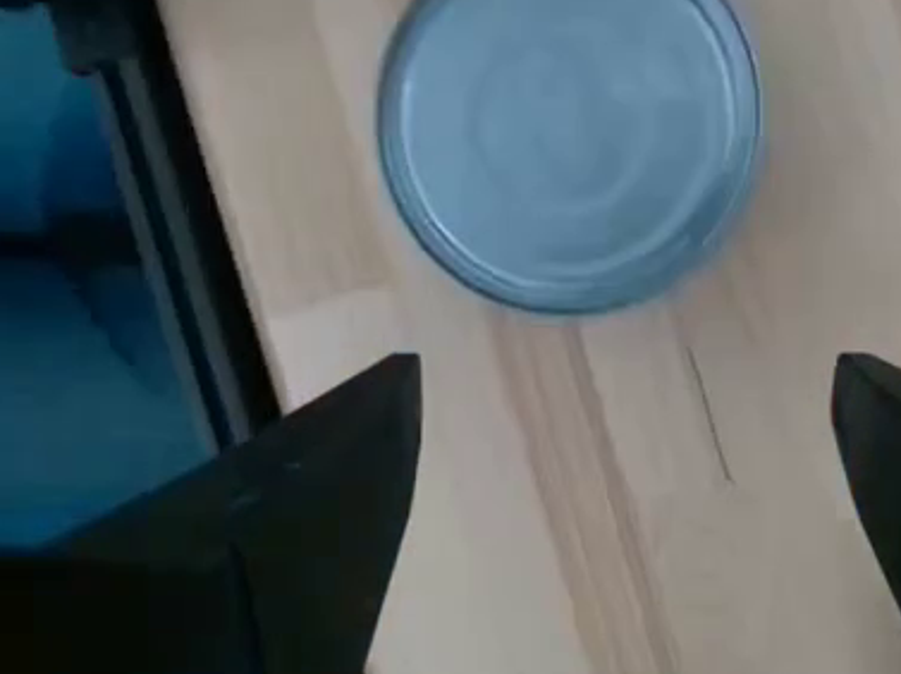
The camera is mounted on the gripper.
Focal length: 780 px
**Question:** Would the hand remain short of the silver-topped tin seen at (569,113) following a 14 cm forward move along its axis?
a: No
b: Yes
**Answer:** a

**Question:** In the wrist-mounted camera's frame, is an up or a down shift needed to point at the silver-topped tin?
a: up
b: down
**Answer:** a

